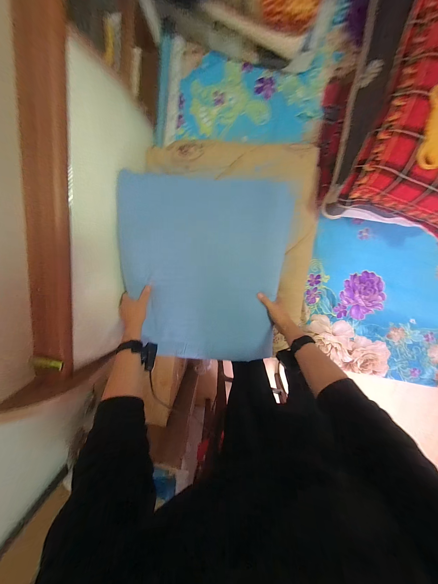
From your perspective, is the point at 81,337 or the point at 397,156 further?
the point at 81,337

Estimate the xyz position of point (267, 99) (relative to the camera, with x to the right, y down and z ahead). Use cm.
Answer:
(15.2, -60.8, 64.8)

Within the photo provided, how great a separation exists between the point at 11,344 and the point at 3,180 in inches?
13.51

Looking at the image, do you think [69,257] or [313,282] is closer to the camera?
[69,257]

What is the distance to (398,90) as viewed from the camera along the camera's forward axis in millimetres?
447

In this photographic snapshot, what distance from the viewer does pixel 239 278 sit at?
0.621 meters

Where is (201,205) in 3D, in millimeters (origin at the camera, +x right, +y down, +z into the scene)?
(-48, -244, 577)

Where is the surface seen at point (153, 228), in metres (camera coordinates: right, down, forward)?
(-0.177, -0.172, 0.553)

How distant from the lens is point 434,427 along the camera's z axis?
136.9 centimetres

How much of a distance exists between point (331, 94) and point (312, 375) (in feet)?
2.680

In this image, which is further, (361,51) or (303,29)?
(361,51)

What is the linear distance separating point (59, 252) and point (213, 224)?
38.5 cm

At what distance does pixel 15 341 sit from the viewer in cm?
46.7

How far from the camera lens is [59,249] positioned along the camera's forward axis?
18.19 inches

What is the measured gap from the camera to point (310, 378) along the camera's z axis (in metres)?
0.461

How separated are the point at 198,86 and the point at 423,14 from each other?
0.542m

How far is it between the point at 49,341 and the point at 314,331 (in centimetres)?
88.0

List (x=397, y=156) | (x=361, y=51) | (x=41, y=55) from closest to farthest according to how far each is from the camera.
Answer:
(x=41, y=55)
(x=397, y=156)
(x=361, y=51)

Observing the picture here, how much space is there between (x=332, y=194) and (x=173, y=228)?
495mm

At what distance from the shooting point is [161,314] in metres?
0.624

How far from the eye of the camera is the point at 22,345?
19.17 inches

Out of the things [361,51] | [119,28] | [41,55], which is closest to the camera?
[41,55]

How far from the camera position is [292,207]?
1.880 feet
